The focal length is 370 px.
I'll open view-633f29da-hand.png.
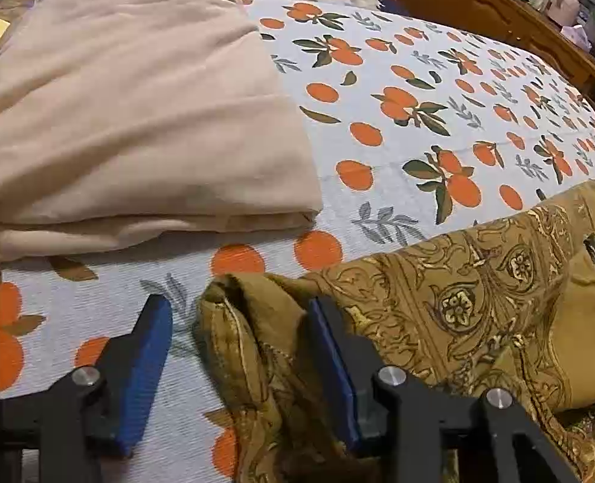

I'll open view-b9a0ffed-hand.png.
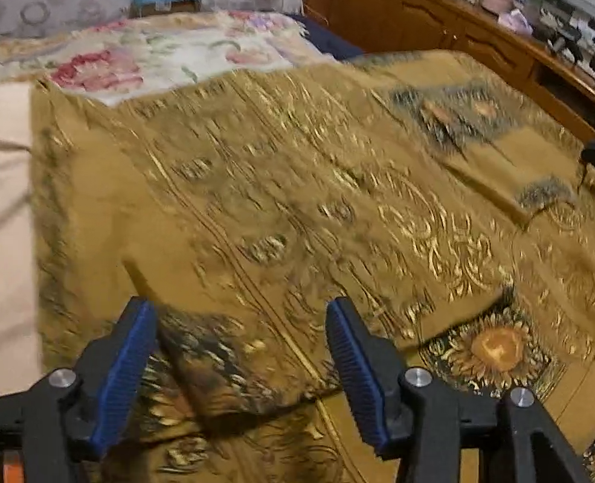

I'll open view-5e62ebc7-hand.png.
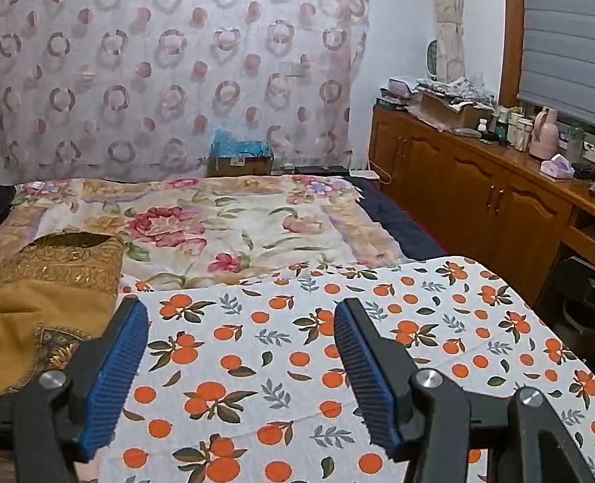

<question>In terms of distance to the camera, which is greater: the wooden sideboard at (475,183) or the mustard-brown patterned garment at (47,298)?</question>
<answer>The wooden sideboard is further away.</answer>
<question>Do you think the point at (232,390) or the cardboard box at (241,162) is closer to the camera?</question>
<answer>The closer one is the point at (232,390).</answer>
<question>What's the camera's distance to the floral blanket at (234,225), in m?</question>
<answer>That's 1.201 m.</answer>
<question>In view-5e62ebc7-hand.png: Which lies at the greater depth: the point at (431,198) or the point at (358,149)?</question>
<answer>The point at (358,149) is the farther one.</answer>
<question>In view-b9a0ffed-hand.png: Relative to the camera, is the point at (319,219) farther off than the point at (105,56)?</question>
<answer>No.</answer>
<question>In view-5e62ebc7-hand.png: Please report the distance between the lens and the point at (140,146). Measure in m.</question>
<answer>I'd say 1.923 m.</answer>
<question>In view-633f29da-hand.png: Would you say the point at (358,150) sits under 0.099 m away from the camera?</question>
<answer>No.</answer>
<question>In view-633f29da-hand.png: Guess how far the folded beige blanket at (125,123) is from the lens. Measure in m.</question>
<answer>Depth: 0.120 m.</answer>
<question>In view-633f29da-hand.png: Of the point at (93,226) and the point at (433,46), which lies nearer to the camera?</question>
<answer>Should be the point at (93,226).</answer>
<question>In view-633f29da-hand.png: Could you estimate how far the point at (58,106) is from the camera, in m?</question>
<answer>It's roughly 0.121 m from the lens.</answer>
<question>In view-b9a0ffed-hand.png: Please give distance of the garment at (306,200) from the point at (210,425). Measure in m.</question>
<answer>Around 0.138 m, point to point.</answer>
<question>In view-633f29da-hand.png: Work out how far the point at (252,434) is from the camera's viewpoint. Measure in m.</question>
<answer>Around 0.105 m.</answer>
